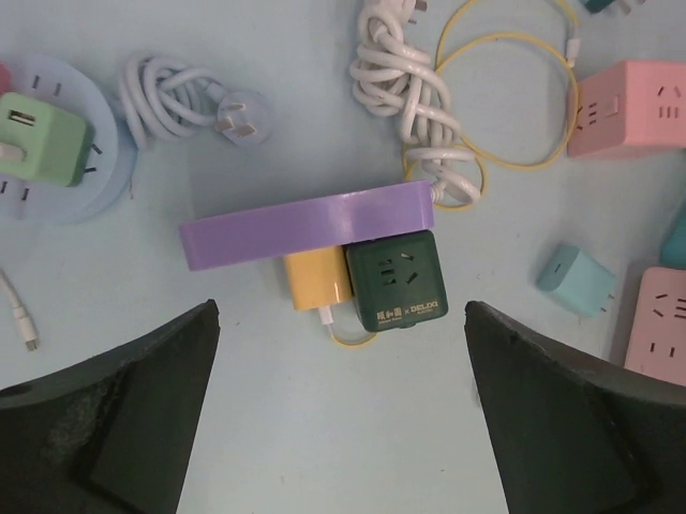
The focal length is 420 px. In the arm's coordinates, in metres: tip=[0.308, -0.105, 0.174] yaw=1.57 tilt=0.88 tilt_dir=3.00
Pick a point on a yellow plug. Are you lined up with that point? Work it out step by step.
Yellow plug: pixel (316, 281)
Where the gripper would land if lowered straight down: (310, 284)
Error right in the image ≈ 0.004 m
Error up in the image ≈ 0.002 m
Image right, in the arm's axes = (cos(yaw), sin(yaw)) = (cos(1.57), sin(1.57)) = (0.001, 1.000)
Image up, in the arm's axes = (-sin(yaw), cos(yaw)) = (-1.000, 0.001)
Move = error right * image right + error up * image up = 0.004 * (0.001, 1.000) + 0.002 * (-1.000, 0.001) = (-0.002, 0.004) m
New position = tip + move = (0.308, -0.105) + (-0.002, 0.004) = (0.306, -0.101) m
Distance to move = sqrt((-0.002)^2 + 0.004^2) = 0.004 m
Lined up (within 0.02 m)? 0.004 < 0.02, so yes
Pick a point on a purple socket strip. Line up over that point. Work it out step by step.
Purple socket strip: pixel (304, 223)
Where the gripper would land if lowered straight down: (310, 284)
Error right in the image ≈ -0.005 m
Error up in the image ≈ 0.039 m
Image right, in the arm's axes = (cos(yaw), sin(yaw)) = (cos(1.57), sin(1.57)) = (0.001, 1.000)
Image up, in the arm's axes = (-sin(yaw), cos(yaw)) = (-1.000, 0.001)
Move = error right * image right + error up * image up = -0.005 * (0.001, 1.000) + 0.039 * (-1.000, 0.001) = (-0.039, -0.005) m
New position = tip + move = (0.308, -0.105) + (-0.039, -0.005) = (0.269, -0.110) m
Distance to move = sqrt((-0.039)^2 + (-0.005)^2) = 0.039 m
Lined up before the move (within 0.02 m)? 0.039 >= 0.02, so no
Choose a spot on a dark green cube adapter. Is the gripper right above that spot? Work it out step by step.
Dark green cube adapter: pixel (392, 281)
Where the gripper would land if lowered straight down: (310, 284)
Error right in the image ≈ 0.050 m
Error up in the image ≈ 0.002 m
Image right, in the arm's axes = (cos(yaw), sin(yaw)) = (cos(1.57), sin(1.57)) = (0.001, 1.000)
Image up, in the arm's axes = (-sin(yaw), cos(yaw)) = (-1.000, 0.001)
Move = error right * image right + error up * image up = 0.050 * (0.001, 1.000) + 0.002 * (-1.000, 0.001) = (-0.002, 0.050) m
New position = tip + move = (0.308, -0.105) + (-0.002, 0.050) = (0.306, -0.055) m
Distance to move = sqrt((-0.002)^2 + 0.050^2) = 0.050 m
Lined up (within 0.02 m)? 0.050 >= 0.02, so no
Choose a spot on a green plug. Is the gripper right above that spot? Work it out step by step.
Green plug: pixel (42, 139)
Where the gripper would land if lowered straight down: (310, 284)
Error right in the image ≈ -0.137 m
Error up in the image ≈ 0.077 m
Image right, in the arm's axes = (cos(yaw), sin(yaw)) = (cos(1.57), sin(1.57)) = (0.001, 1.000)
Image up, in the arm's axes = (-sin(yaw), cos(yaw)) = (-1.000, 0.001)
Move = error right * image right + error up * image up = -0.137 * (0.001, 1.000) + 0.077 * (-1.000, 0.001) = (-0.077, -0.137) m
New position = tip + move = (0.308, -0.105) + (-0.077, -0.137) = (0.231, -0.242) m
Distance to move = sqrt((-0.077)^2 + (-0.137)^2) = 0.157 m
Lined up (within 0.02 m)? 0.157 >= 0.02, so no
